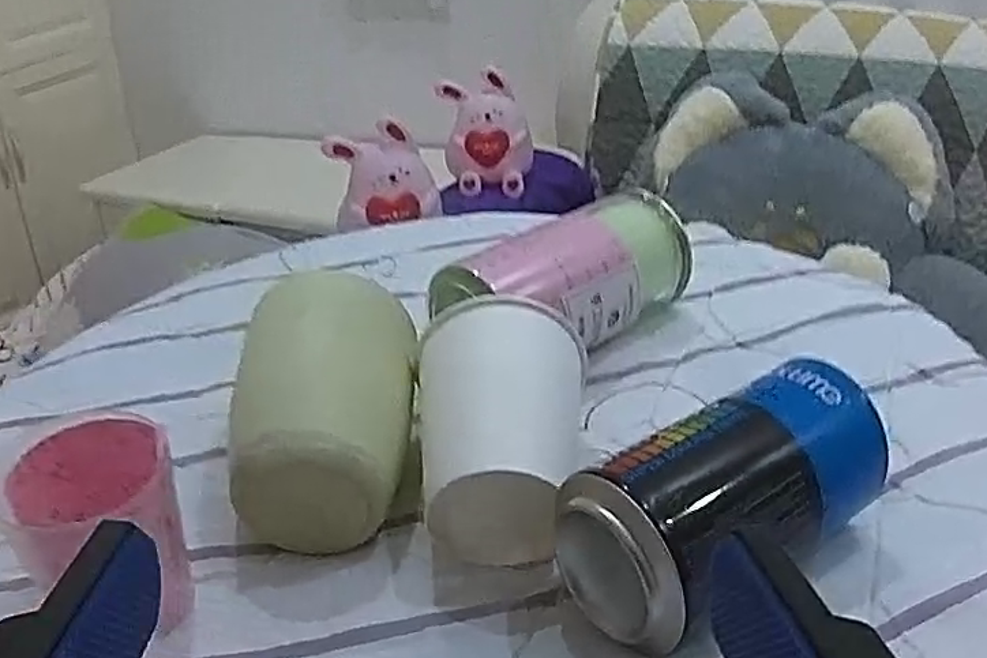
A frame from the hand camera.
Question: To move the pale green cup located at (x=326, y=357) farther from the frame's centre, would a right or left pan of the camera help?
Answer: Right.

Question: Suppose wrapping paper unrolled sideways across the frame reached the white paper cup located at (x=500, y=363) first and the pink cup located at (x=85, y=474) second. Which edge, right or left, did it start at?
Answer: Right.

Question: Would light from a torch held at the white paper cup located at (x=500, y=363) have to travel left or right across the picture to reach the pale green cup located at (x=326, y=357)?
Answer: Left.

